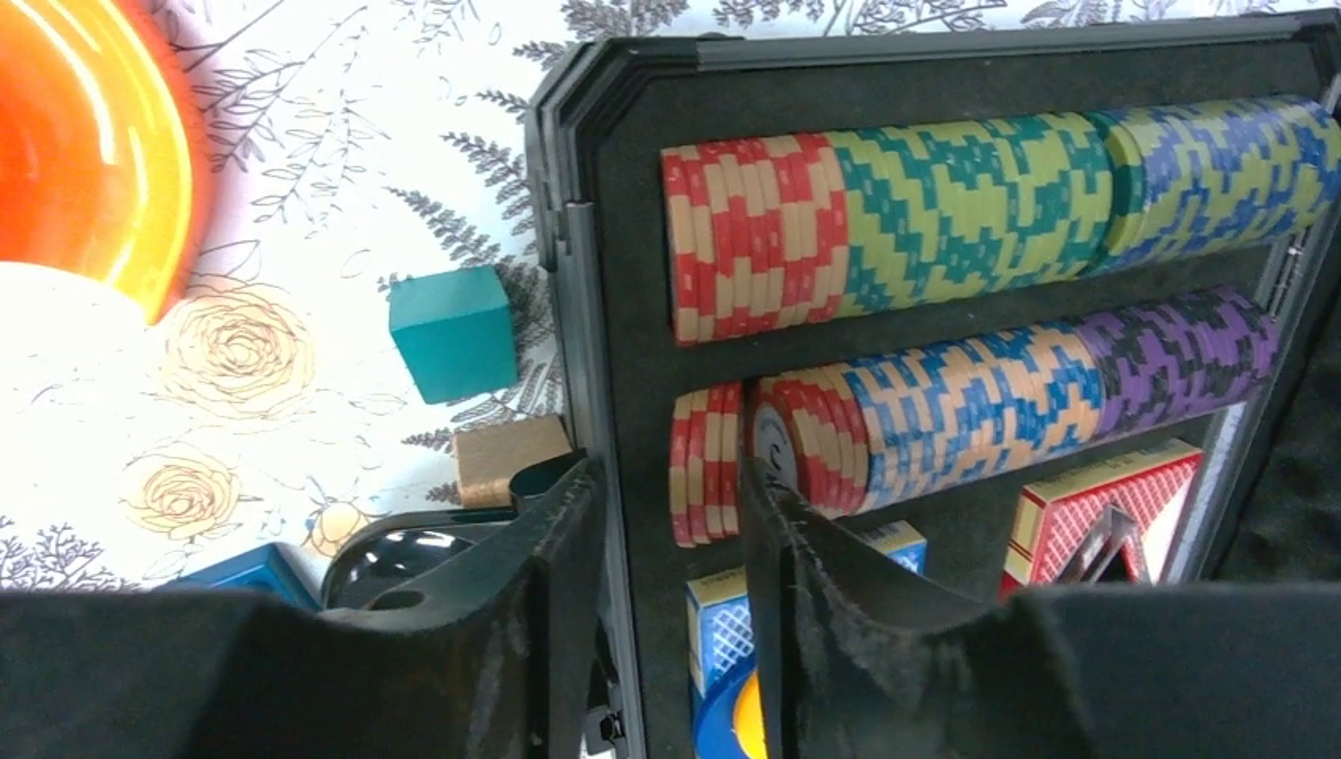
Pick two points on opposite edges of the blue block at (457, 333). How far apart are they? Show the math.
Physical size: about 2.4 cm
Opposite edges: (398, 346), (511, 323)
Size in the image = sqrt((511 - 398)^2 + (346 - 323)^2) = 115 px
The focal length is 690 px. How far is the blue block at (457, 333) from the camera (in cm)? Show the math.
Depth = focal length * physical size / size in the image = 690 * 2.4 / 115 = 14.4 cm
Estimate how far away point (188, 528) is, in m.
0.176
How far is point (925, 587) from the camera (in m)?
0.077
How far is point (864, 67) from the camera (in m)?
0.133
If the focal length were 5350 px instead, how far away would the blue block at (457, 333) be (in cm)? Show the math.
Depth = focal length * physical size / size in the image = 5350 * 2.4 / 115 = 111.7 cm
